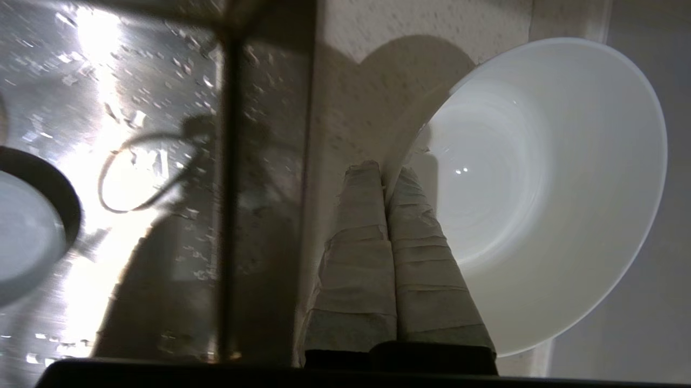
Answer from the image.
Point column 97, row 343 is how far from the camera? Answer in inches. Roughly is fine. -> Close to 14 inches.
